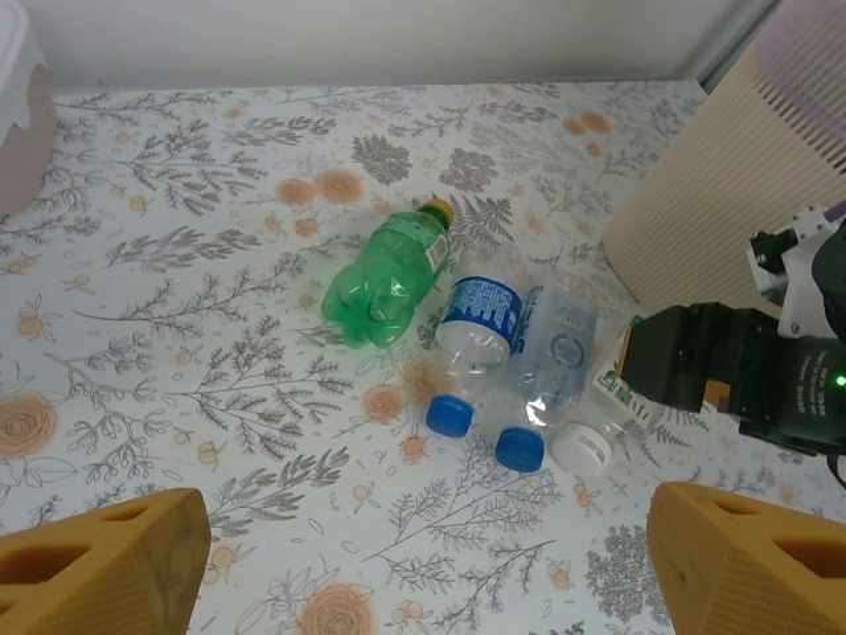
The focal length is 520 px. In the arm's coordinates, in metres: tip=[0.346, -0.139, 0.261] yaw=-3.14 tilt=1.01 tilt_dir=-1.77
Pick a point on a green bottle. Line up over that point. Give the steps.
Green bottle: pixel (372, 298)
Spot straight below the gripper: (300, 591)
Gap right in the picture ≈ 0.024 m
Gap up in the picture ≈ 0.169 m
Picture right, in the arm's axes = (cos(yaw), sin(yaw)) = (cos(-3.14), sin(-3.14)) = (-1.000, -0.002)
Picture up, in the arm's axes = (-sin(yaw), cos(yaw)) = (0.002, -1.000)
Move = gap right × picture right + gap up × picture up = 0.024 × (-1.000, -0.002) + 0.169 × (0.002, -1.000) = (-0.024, -0.169) m
Goal = tip + move = (0.346, -0.139) + (-0.024, -0.169) = (0.322, -0.308) m
Distance to move = √((-0.024)² + (-0.169)²) = 0.171 m
Already lined up (within 0.02 m)? 0.171 ≥ 0.02, so no
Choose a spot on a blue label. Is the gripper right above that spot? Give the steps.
Blue label: pixel (483, 300)
Spot straight below the gripper: (300, 591)
Gap right in the picture ≈ 0.107 m
Gap up in the picture ≈ 0.186 m
Picture right, in the arm's axes = (cos(yaw), sin(yaw)) = (cos(-3.14), sin(-3.14)) = (-1.000, -0.002)
Picture up, in the arm's axes = (-sin(yaw), cos(yaw)) = (0.002, -1.000)
Move = gap right × picture right + gap up × picture up = 0.107 × (-1.000, -0.002) + 0.186 × (0.002, -1.000) = (-0.107, -0.186) m
Goal = tip + move = (0.346, -0.139) + (-0.107, -0.186) = (0.239, -0.325) m
Distance to move = √((-0.107)² + (-0.186)²) = 0.215 m
Lined up (within 0.02 m)? 0.215 ≥ 0.02, so no
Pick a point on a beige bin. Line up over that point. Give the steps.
Beige bin: pixel (28, 111)
Spot straight below the gripper: (300, 591)
Gap right in the picture ≈ -0.213 m
Gap up in the picture ≈ 0.276 m
Picture right, in the arm's axes = (cos(yaw), sin(yaw)) = (cos(-3.14), sin(-3.14)) = (-1.000, -0.002)
Picture up, in the arm's axes = (-sin(yaw), cos(yaw)) = (0.002, -1.000)
Move = gap right × picture right + gap up × picture up = -0.213 × (-1.000, -0.002) + 0.276 × (0.002, -1.000) = (0.214, -0.276) m
Goal = tip + move = (0.346, -0.139) + (0.214, -0.276) = (0.560, -0.415) m
Distance to move = √(0.214² + (-0.276)²) = 0.349 m
Already lined up (within 0.02 m)? 0.349 ≥ 0.02, so no
